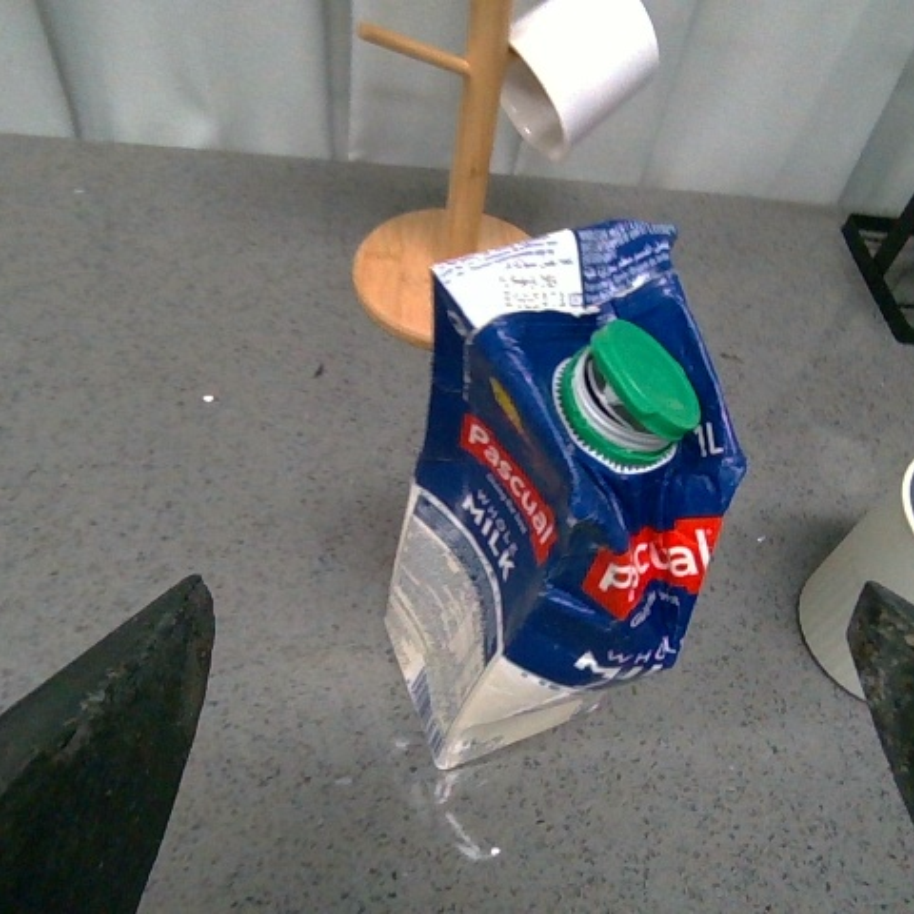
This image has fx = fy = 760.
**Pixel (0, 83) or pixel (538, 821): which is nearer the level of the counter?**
pixel (538, 821)

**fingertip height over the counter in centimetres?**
21.4

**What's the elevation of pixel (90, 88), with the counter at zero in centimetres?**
3.3

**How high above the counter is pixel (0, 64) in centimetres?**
4.7

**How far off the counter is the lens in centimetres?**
30.4

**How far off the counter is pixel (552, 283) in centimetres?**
19.7

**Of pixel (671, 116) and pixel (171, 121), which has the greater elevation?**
pixel (671, 116)

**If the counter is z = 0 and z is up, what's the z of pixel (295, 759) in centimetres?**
0.0

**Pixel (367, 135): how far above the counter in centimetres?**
2.2

